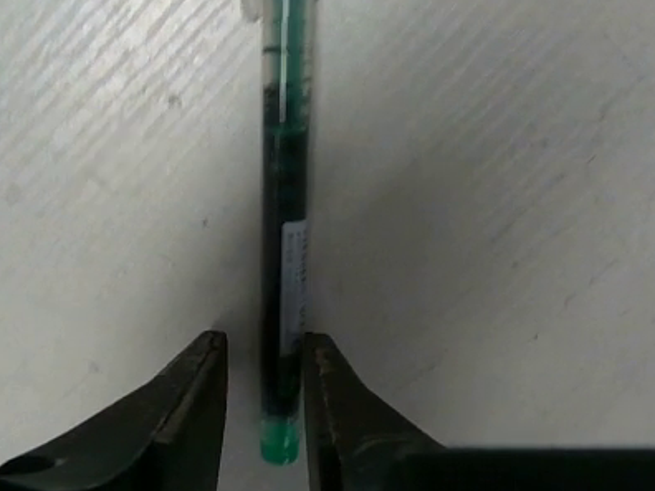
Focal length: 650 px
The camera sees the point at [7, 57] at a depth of 0.128 m.
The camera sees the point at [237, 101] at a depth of 0.134 m.
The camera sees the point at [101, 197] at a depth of 0.137 m.
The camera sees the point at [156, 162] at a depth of 0.136 m.
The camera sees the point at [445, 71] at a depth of 0.135 m.
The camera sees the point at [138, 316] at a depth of 0.145 m.
